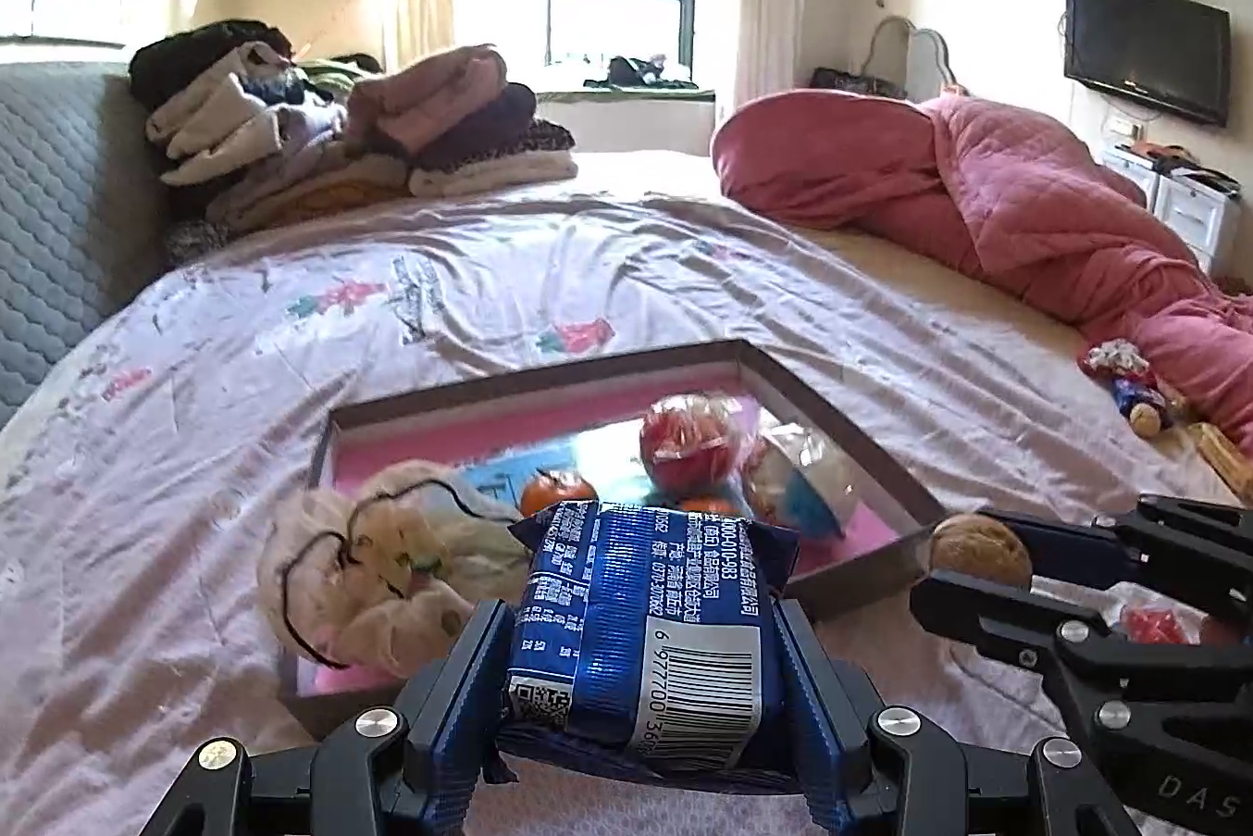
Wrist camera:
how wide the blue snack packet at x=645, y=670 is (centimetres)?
4.8
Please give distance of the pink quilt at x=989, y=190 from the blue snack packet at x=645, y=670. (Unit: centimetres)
84.0
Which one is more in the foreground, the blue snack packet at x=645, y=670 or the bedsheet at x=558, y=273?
blue snack packet
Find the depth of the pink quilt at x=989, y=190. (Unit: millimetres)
633
